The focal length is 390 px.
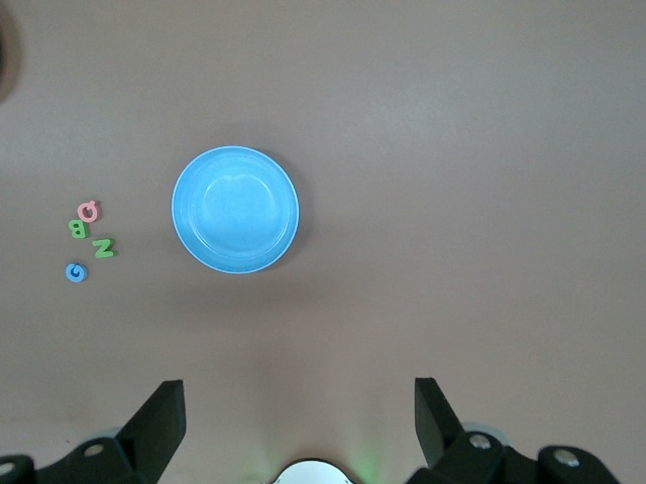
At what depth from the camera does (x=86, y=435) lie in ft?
2.374

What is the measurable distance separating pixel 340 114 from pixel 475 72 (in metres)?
0.207

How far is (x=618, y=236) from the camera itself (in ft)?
1.987

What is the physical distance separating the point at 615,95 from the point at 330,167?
16.94 inches

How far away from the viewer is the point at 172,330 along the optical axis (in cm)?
67.3

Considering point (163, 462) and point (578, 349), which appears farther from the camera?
point (578, 349)

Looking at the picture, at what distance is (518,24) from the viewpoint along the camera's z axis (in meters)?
0.555

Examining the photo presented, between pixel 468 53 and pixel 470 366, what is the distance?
496 millimetres

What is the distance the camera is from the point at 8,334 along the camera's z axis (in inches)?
27.17

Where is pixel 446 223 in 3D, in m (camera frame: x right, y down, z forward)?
(0.191, -0.032, 0.615)

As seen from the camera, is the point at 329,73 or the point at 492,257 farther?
the point at 492,257

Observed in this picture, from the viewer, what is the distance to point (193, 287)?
0.656 m

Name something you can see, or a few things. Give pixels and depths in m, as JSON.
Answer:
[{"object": "blue plate", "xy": [235, 210], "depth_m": 0.622}]

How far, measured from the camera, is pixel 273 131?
60.1cm

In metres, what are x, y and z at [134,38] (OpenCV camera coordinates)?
(-0.287, -0.309, 0.583)

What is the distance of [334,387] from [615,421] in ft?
1.597

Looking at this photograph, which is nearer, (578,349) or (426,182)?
(426,182)

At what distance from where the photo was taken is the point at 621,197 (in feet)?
1.949
